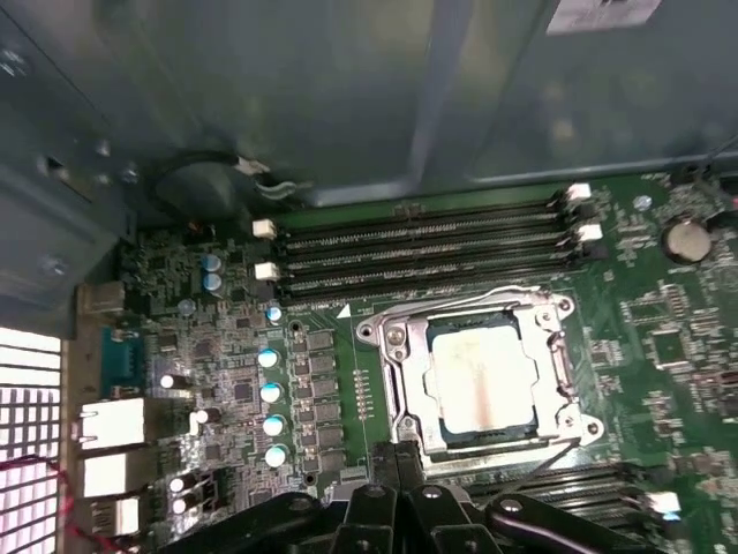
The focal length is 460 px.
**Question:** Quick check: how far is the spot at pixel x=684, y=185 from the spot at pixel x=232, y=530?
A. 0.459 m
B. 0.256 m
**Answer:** B. 0.256 m

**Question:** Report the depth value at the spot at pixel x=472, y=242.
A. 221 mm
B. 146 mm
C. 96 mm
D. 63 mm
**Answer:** A. 221 mm

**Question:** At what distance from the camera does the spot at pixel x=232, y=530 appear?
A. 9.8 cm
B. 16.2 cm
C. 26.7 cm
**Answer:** A. 9.8 cm

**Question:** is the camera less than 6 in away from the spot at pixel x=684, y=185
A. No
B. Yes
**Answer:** A. No

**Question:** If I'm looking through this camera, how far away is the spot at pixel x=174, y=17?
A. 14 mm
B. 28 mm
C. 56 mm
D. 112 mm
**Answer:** D. 112 mm

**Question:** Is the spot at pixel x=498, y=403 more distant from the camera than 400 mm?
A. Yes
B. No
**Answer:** B. No

